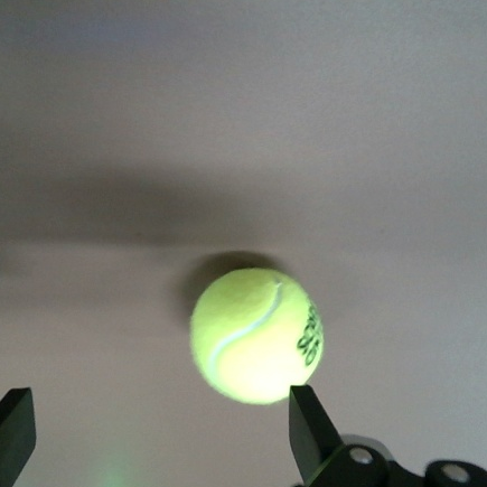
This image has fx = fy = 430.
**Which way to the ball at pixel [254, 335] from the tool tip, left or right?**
Right.

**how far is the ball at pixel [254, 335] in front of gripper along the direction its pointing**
3.3 cm.

